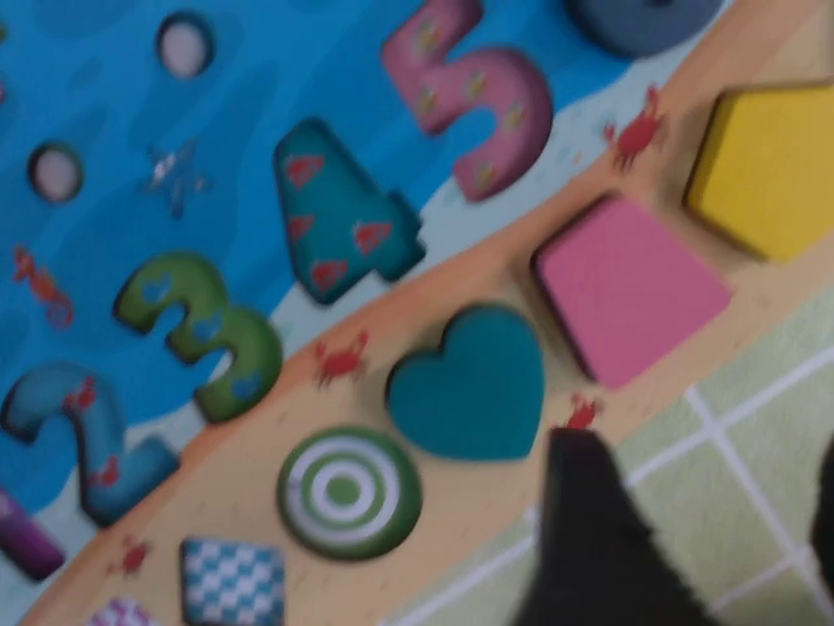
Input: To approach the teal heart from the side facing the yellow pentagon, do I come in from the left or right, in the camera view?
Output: Right.
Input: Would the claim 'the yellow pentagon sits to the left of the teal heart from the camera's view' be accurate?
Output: No.
